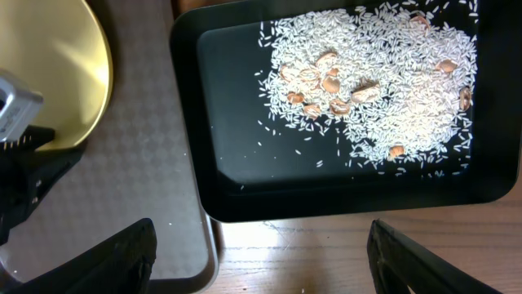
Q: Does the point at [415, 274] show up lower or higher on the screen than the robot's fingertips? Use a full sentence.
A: In the picture, the point at [415, 274] appears lower than the robot's fingertips.
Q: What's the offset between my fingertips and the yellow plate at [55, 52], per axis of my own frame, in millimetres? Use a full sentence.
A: The displacement from the fingertips to the yellow plate at [55, 52] in the end-effector frame is 205 mm left, 47 mm up and 203 mm forward.
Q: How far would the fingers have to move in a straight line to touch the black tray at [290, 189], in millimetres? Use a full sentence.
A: Measured at the fingertips, my distance to the black tray at [290, 189] is 185 mm.
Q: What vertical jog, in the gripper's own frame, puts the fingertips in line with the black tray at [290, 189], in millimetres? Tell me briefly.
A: It's 85 mm down.
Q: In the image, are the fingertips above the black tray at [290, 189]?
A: No.
